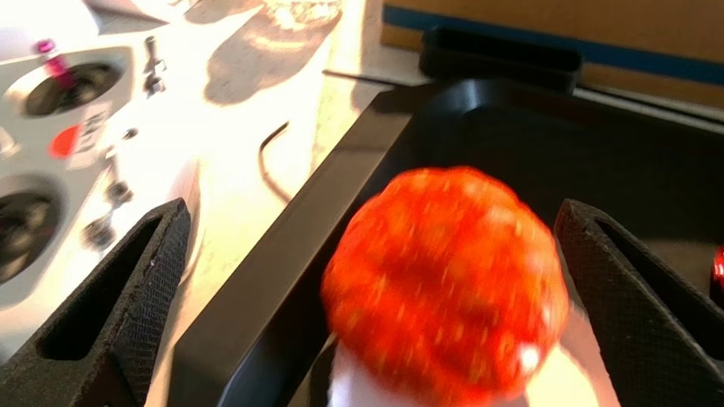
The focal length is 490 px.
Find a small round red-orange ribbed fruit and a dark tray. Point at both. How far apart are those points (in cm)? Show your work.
Small round red-orange ribbed fruit: at (446, 300), depth: about 14.4 cm
Dark tray: at (237, 345), depth: about 17.2 cm
Gap across the image: about 7.0 cm
Depth gap = 17.2 - 14.4 = 2.8 cm
Total distance = sqrt(gap across the image^2 + depth gap^2) = sqrt(7.0^2 + 2.8^2) = 7.5 cm
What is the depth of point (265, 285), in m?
0.19
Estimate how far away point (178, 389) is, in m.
0.17
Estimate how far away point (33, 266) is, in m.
0.16
